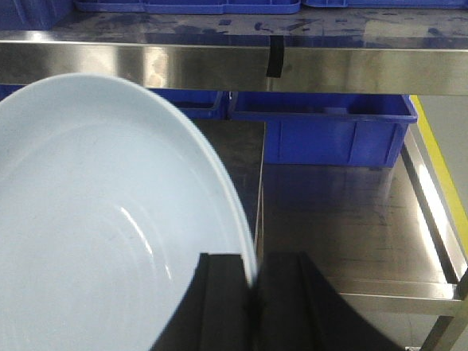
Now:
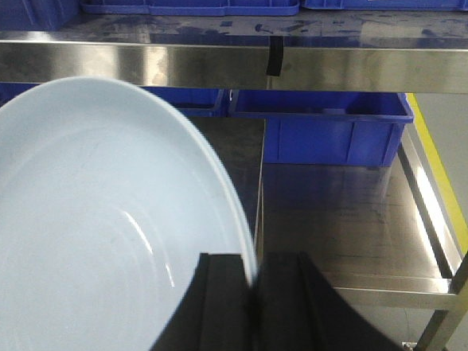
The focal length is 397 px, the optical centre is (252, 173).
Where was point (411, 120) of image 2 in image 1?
[414, 120]
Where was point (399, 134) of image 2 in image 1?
[403, 135]
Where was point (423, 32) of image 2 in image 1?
[430, 31]
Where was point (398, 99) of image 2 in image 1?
[402, 99]
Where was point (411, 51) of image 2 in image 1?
[417, 51]
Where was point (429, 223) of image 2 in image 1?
[433, 226]
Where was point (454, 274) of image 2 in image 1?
[459, 279]
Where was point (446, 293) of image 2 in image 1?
[451, 298]
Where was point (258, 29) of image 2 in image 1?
[257, 28]
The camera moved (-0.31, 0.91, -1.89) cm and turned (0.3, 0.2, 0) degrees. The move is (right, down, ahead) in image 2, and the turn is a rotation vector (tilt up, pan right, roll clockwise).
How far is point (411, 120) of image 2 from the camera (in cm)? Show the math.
Same point in image 1: (414, 120)
Lens distortion: small
With the camera's turn undone = (414, 120) rotated by (-0.3, -0.2, 0) degrees = (412, 122)
Parallax in y = 122 - 120 = 2 px, too small to triangulate
Depth ~ 98.1 cm
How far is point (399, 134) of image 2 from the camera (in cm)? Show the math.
Same point in image 1: (403, 135)
Lens distortion: small
With the camera's turn undone = (403, 135) rotated by (-0.3, -0.2, 0) degrees = (401, 137)
Parallax in y = 137 - 134 = 3 px, too small to triangulate
Depth ~ 107.6 cm
